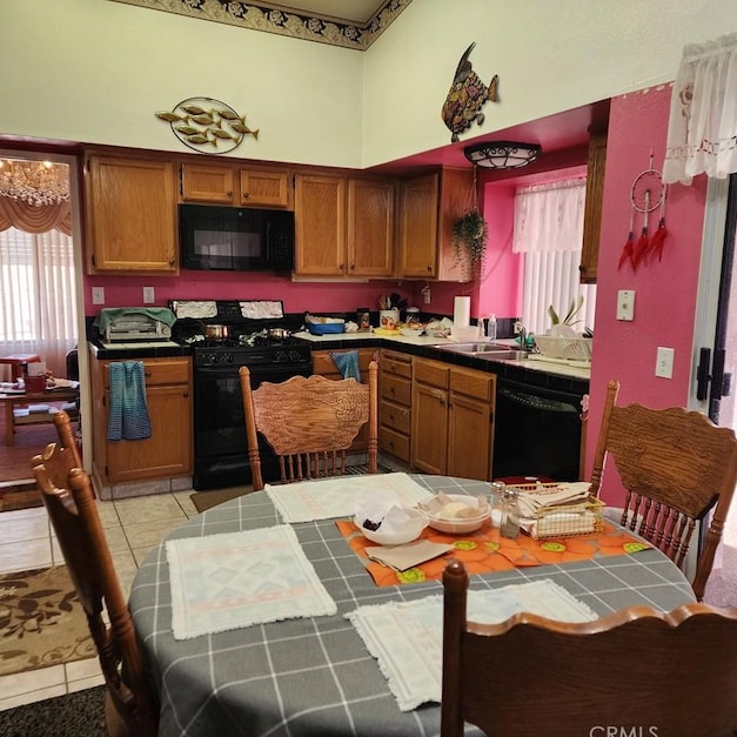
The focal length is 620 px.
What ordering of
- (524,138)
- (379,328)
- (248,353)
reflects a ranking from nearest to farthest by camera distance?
(524,138)
(248,353)
(379,328)

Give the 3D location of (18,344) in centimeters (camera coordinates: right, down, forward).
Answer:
(-402, -27, 707)

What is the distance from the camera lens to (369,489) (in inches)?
69.8

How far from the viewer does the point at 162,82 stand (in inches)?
158

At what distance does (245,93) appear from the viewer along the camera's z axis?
14.0 feet

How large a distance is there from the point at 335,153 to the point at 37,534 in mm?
3216

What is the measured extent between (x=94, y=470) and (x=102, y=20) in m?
2.90

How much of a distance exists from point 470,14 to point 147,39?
2.04 meters

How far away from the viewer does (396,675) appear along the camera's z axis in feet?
3.10

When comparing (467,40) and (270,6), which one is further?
(270,6)

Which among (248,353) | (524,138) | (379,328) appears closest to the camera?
(524,138)

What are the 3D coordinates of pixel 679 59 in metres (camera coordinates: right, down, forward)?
(1.14, -1.13, 2.26)

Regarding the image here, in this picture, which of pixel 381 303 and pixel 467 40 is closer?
pixel 467 40

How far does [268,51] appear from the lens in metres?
4.29

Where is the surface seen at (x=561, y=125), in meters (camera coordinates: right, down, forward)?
(0.97, -1.23, 3.12)

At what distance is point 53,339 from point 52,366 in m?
0.32

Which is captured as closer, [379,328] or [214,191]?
[214,191]

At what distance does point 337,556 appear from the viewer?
135 cm

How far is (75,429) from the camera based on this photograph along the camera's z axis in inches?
219

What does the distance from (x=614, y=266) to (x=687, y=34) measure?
88cm

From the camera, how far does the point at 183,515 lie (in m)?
3.69

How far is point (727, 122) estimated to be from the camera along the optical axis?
2076mm

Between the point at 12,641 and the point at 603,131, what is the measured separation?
11.2 ft
